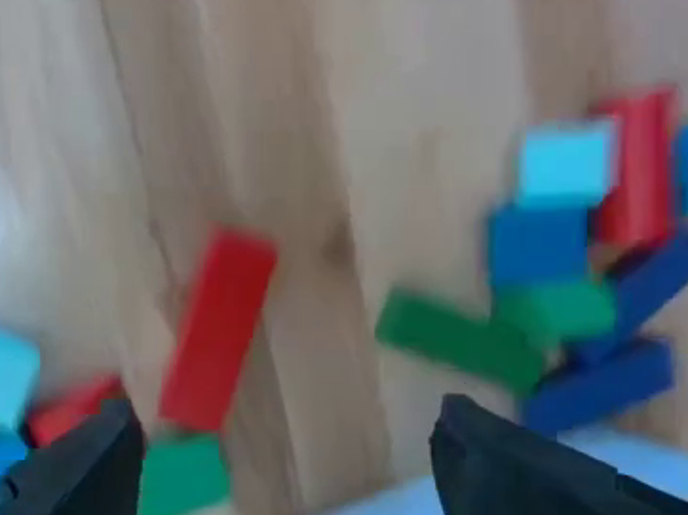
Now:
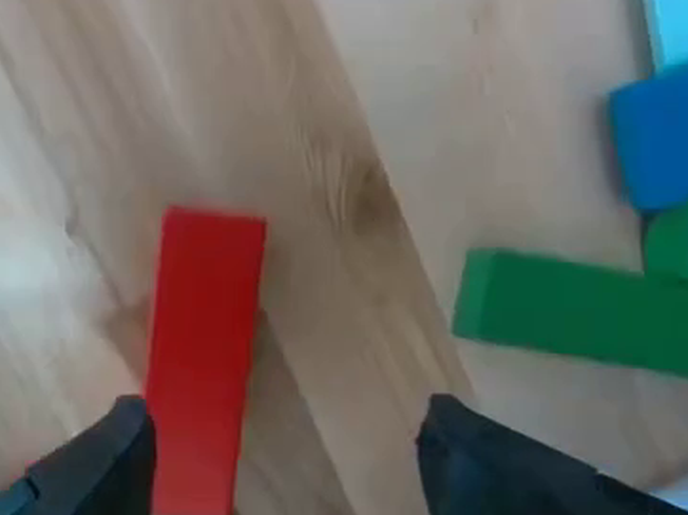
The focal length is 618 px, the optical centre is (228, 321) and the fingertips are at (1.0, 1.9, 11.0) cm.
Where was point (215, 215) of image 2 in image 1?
[246, 240]
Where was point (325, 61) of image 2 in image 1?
[332, 146]
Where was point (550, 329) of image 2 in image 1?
[431, 343]
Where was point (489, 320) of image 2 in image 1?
[398, 332]
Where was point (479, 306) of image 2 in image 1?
[393, 323]
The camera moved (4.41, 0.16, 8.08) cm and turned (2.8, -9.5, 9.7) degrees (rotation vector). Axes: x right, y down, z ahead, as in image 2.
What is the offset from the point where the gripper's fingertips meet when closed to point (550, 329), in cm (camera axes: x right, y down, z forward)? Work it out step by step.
Match in image 1: (431, 343)
Lens distortion: small
With the camera's turn undone = (431, 343) rotated by (-2.8, 9.5, -9.7) degrees = (556, 330)
Disparity in x = 556 - 550 = 6 px, too small to triangulate
Depth ~ 15.3 cm
Right of the camera = (x - centre x) * depth / focal length = (550 - 228) * 15.3 / 618 = 8.0 cm
Down from the camera = (y - centre y) * depth / focal length = (329 - 321) * 15.3 / 618 = 0.2 cm
From the fingertips = (right, down, depth) - fingertips = (8.0, 0.2, 15.3) - (1.0, 1.9, 11.0) = (7.0, -1.7, 4.3) cm
Between the fingers? no
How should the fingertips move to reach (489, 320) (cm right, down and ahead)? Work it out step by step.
Match in image 1: (398, 332)
Lens distortion: small
With the camera's turn undone = (398, 332) rotated by (-2.8, 9.5, -9.7) degrees = (516, 324)
Disparity in x = 516 - 489 = 27 px
Pixels from centre = 516 - 228 = 288 px
Depth = (focal length * move right - pixels from centre * move ahead) / disparity = (618 * 4.41 - 288 * 8.08) / 27 = (2725.38 - 2327.04) / 27 = 398.34 / 27 = 14.8 cm
Right of the camera = (x - centre x) * depth / focal length = (489 - 228) * 14.8 / 618 = 6.3 cm
Down from the camera = (y - centre y) * depth / focal length = (320 - 321) * 14.8 / 618 = 0.0 cm
From the fingertips = (right, down, depth) - fingertips = (6.3, 0.0, 14.8) - (1.0, 1.9, 11.0) = (5.3, -1.9, 3.8) cm
Between the fingers? no
